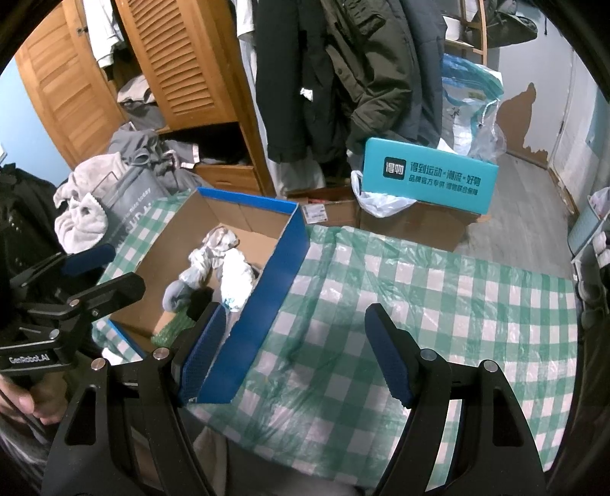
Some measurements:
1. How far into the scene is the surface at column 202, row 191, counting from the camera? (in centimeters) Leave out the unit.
41.9
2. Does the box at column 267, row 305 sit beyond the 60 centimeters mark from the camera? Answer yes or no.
no
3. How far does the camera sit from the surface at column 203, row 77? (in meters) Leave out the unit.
0.577
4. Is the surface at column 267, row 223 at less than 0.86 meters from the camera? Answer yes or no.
yes
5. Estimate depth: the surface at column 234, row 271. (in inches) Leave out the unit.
12.0
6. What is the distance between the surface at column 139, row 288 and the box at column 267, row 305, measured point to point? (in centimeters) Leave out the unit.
21.3
